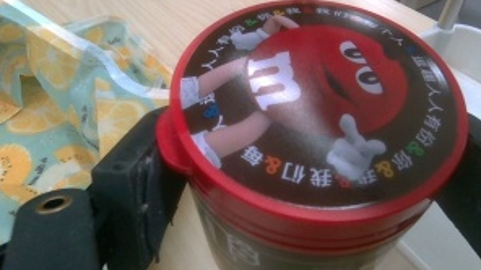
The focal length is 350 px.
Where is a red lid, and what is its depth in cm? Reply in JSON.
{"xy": [312, 129], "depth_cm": 7.1}
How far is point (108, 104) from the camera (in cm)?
19.8
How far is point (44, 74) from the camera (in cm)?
25.5
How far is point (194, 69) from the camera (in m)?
0.08
